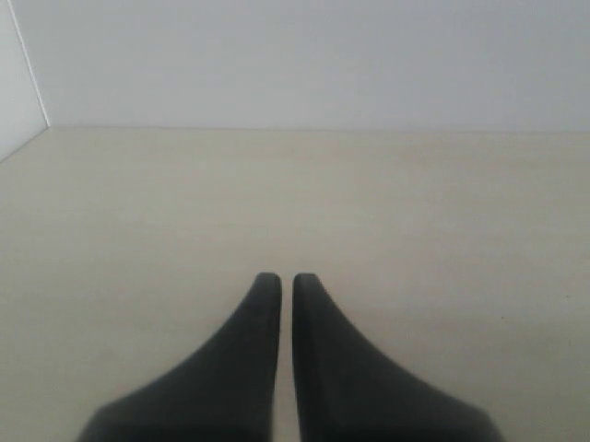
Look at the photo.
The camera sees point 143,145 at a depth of 67.5 cm.
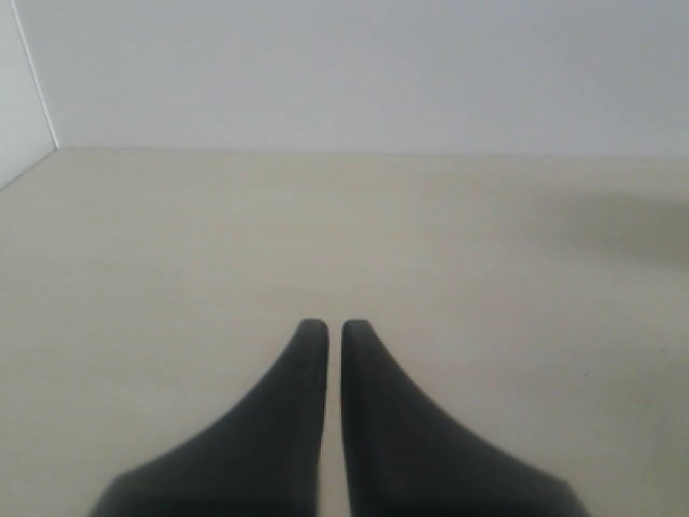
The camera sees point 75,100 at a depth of 70.2 cm.
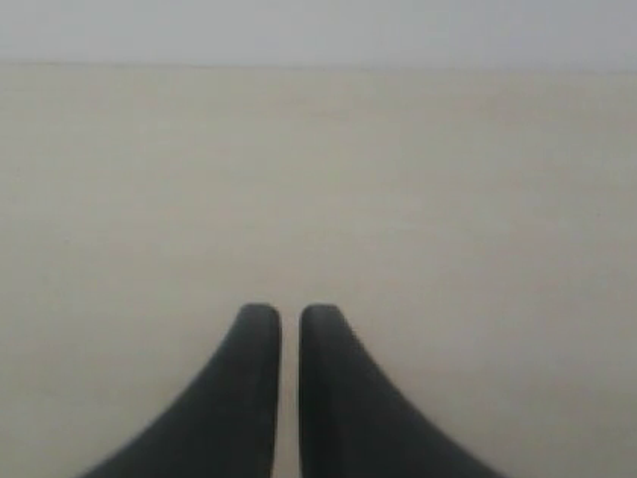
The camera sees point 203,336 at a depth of 40.3 cm.
